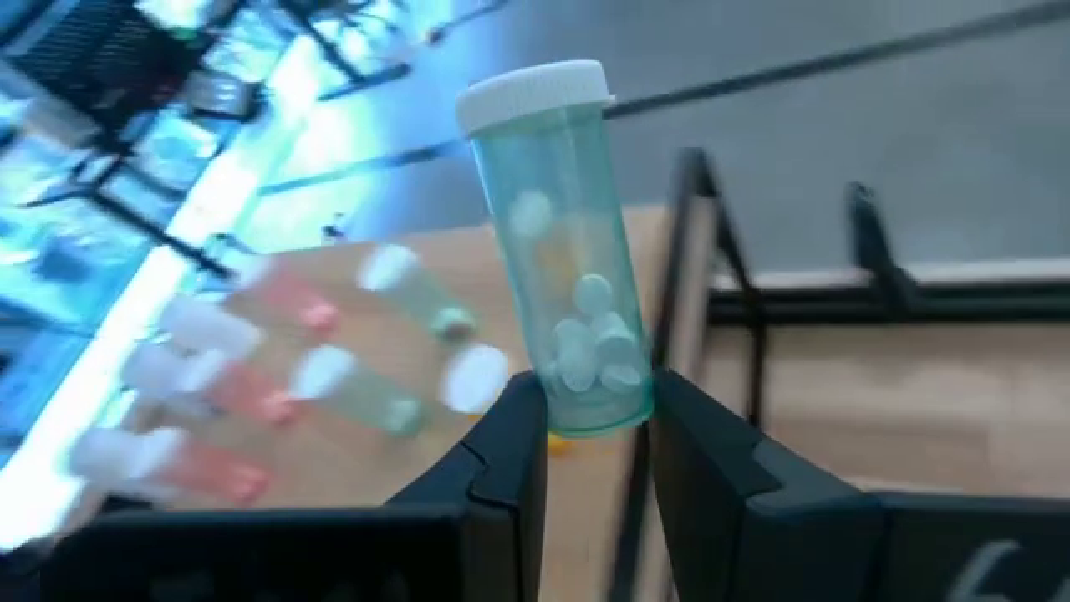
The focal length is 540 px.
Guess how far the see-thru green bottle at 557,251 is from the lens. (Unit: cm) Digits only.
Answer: 9.4
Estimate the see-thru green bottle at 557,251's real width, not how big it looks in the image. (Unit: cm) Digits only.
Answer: 2.3
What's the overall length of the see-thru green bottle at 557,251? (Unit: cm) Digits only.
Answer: 6.3
